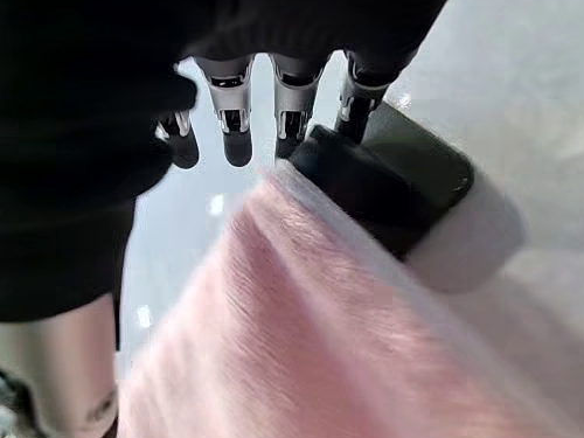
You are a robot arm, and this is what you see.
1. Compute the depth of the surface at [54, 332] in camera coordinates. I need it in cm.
5.7
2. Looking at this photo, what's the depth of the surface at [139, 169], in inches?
2.4
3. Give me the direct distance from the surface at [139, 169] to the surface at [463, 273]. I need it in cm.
18.1
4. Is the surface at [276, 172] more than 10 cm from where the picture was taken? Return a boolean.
True
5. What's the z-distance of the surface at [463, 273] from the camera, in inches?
7.7
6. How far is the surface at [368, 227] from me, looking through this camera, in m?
0.188
